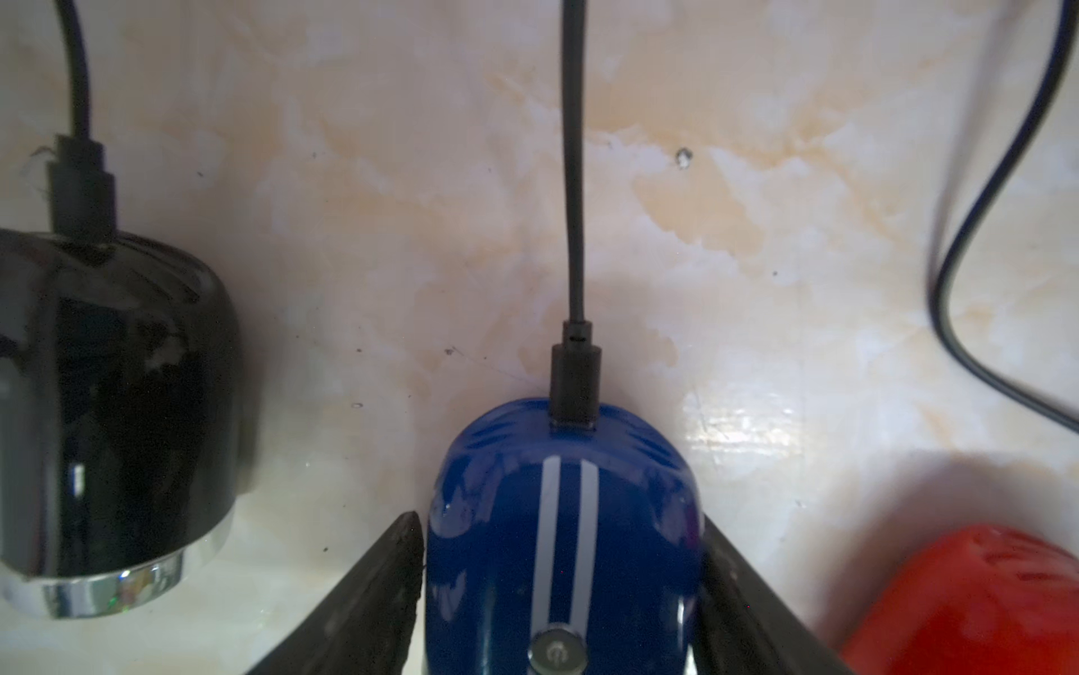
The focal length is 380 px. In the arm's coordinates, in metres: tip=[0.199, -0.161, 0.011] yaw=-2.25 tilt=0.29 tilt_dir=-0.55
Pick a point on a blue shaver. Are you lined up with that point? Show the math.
Blue shaver: pixel (496, 561)
Going straight down, the gripper lands at: (543, 538)
Offset right in the picture ≈ -0.008 m
Offset up in the picture ≈ 0.017 m (measured parallel to the ground, though from here the point appears below the landing spot)
Picture right, in the arm's axes = (cos(yaw), sin(yaw)) = (cos(-2.25), sin(-2.25)) = (-0.628, -0.778)
Picture up, in the arm's axes = (-sin(yaw), cos(yaw)) = (0.778, -0.628)
Move = offset right × picture right + offset up × picture up = -0.008 × (-0.628, -0.778) + 0.017 × (0.778, -0.628) = (0.018, -0.004) m
Target = tip + move = (0.199, -0.161) + (0.018, -0.004) = (0.217, -0.165) m
Distance to move = √(0.018² + (-0.004)²) = 0.018 m
Lined up (within 0.02 m)? 0.018 < 0.02, so yes
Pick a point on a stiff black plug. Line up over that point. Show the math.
Stiff black plug: pixel (575, 380)
Going straight down, the gripper lands at: (543, 538)
Offset right in the picture ≈ 0.007 m
Offset up in the picture ≈ 0.044 m
Picture right, in the arm's axes = (cos(yaw), sin(yaw)) = (cos(-2.25), sin(-2.25)) = (-0.628, -0.778)
Picture up, in the arm's axes = (-sin(yaw), cos(yaw)) = (0.778, -0.628)
Move = offset right × picture right + offset up × picture up = 0.007 × (-0.628, -0.778) + 0.044 × (0.778, -0.628) = (0.030, -0.033) m
Target = tip + move = (0.199, -0.161) + (0.030, -0.033) = (0.229, -0.194) m
Distance to move = √(0.030² + (-0.033)²) = 0.045 m
Lined up already (within 0.02 m)? 0.045 ≥ 0.02, so no
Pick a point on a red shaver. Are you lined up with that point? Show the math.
Red shaver: pixel (969, 602)
Going straight down, the gripper lands at: (543, 538)
Offset right in the picture ≈ 0.087 m
Offset up in the picture ≈ 0.000 m
Picture right, in the arm's axes = (cos(yaw), sin(yaw)) = (cos(-2.25), sin(-2.25)) = (-0.628, -0.778)
Picture up, in the arm's axes = (-sin(yaw), cos(yaw)) = (0.778, -0.628)
Move = offset right × picture right + offset up × picture up = 0.087 × (-0.628, -0.778) + 0.000 × (0.778, -0.628) = (-0.055, -0.068) m
Target = tip + move = (0.199, -0.161) + (-0.055, -0.068) = (0.144, -0.229) m
Distance to move = √((-0.055)² + (-0.068)²) = 0.087 m
Lined up (within 0.02 m)? 0.087 ≥ 0.02, so no
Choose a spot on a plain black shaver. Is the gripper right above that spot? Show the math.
Plain black shaver: pixel (111, 409)
Going straight down, the gripper lands at: (543, 538)
Offset right in the picture ≈ -0.077 m
Offset up in the picture ≈ 0.042 m
Picture right, in the arm's axes = (cos(yaw), sin(yaw)) = (cos(-2.25), sin(-2.25)) = (-0.628, -0.778)
Picture up, in the arm's axes = (-sin(yaw), cos(yaw)) = (0.778, -0.628)
Move = offset right × picture right + offset up × picture up = -0.077 × (-0.628, -0.778) + 0.042 × (0.778, -0.628) = (0.081, 0.034) m
Target = tip + move = (0.199, -0.161) + (0.081, 0.034) = (0.280, -0.127) m
Distance to move = √(0.081² + 0.034²) = 0.088 m
Lined up (within 0.02 m)? 0.088 ≥ 0.02, so no
